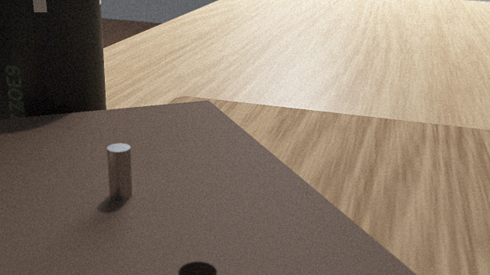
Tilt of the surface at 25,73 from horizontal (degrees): 90°
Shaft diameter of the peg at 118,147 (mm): 9 mm
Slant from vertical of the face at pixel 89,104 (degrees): 0°
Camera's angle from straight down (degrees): 69°
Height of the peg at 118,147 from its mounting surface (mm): 21 mm
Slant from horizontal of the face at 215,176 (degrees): 0°
